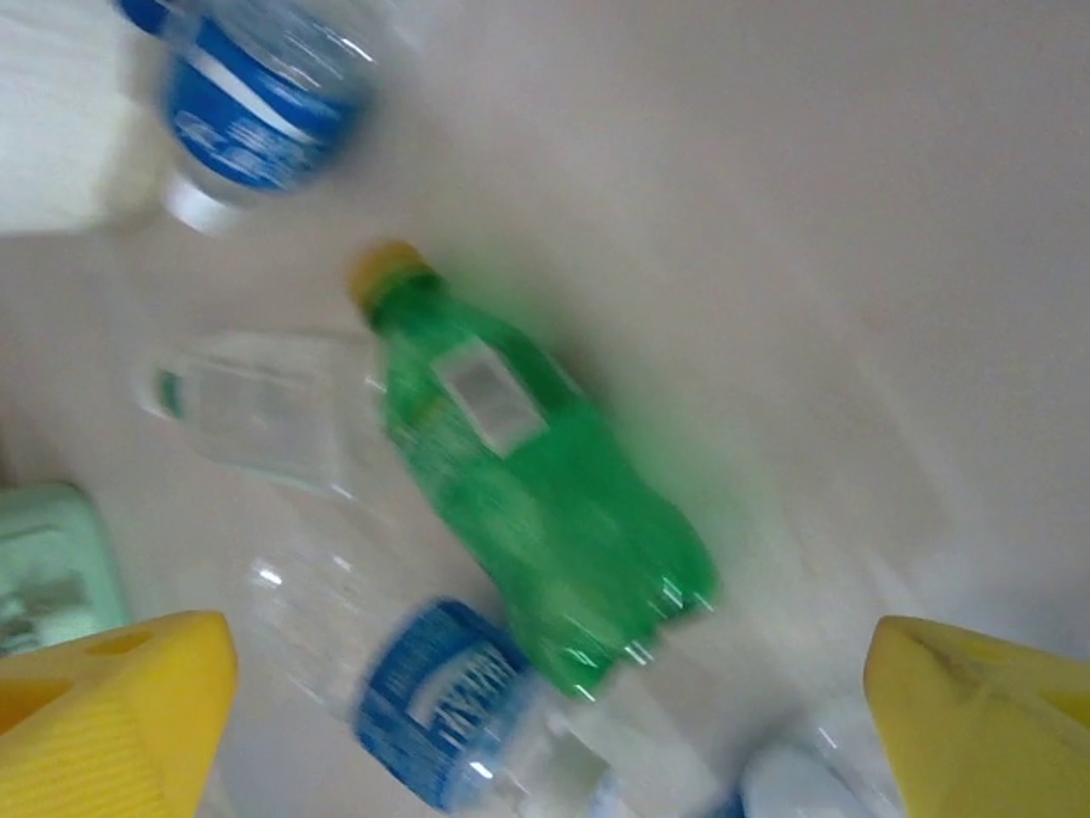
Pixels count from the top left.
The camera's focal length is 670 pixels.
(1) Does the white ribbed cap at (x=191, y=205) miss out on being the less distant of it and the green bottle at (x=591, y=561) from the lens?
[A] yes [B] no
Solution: [A]
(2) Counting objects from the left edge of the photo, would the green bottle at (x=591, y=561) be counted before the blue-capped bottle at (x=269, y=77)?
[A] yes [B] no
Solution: [B]
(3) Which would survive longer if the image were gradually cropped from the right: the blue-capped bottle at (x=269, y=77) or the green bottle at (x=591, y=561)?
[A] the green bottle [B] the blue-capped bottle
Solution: [B]
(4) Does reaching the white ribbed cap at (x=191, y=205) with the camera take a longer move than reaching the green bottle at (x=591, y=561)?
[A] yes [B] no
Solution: [A]
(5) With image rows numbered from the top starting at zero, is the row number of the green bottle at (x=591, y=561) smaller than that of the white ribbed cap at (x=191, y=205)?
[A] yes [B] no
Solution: [B]
